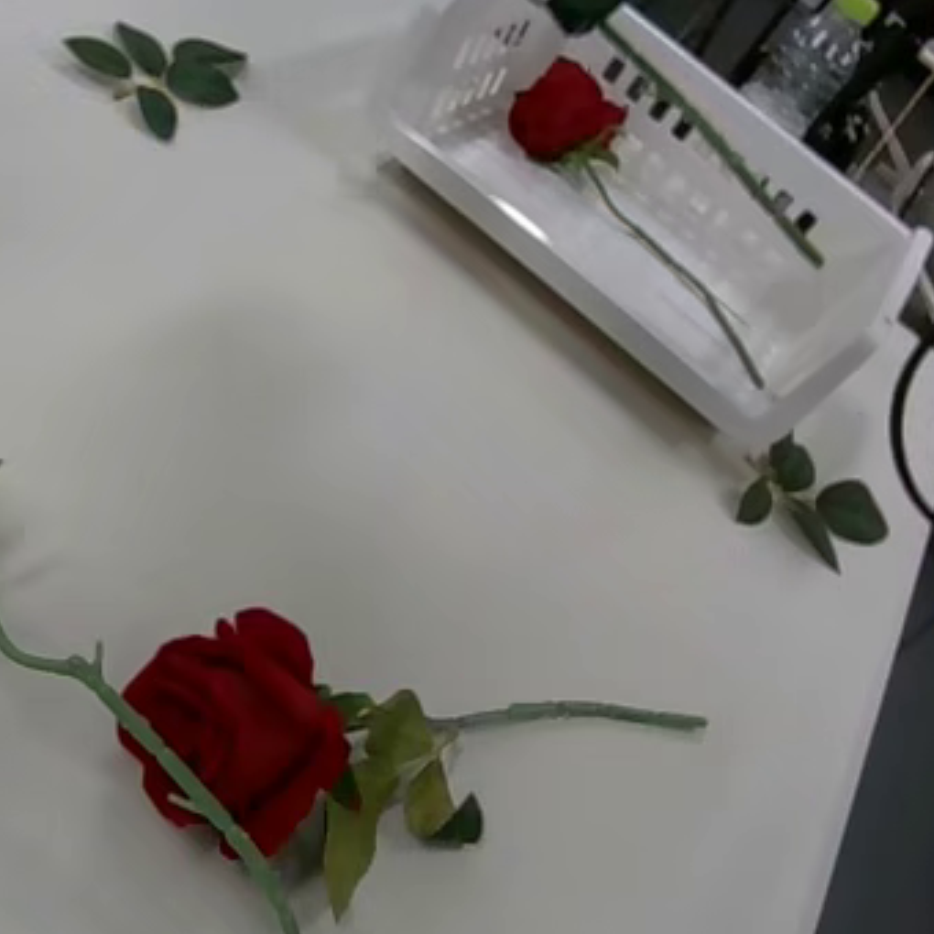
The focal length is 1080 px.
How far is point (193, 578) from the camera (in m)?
0.48
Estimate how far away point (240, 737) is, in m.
0.37
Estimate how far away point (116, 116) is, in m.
0.67
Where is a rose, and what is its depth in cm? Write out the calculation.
Location: (564, 111)
Edges: (526, 155), (597, 83)
Span in the image = sqrt((597 - 526)**2 + (155 - 83)**2) = 101 px
Physical span ~ 7.3 cm
Distance = focal length * physical span / span in the image = 1080 * 7.3 / 101 = 78.1 cm
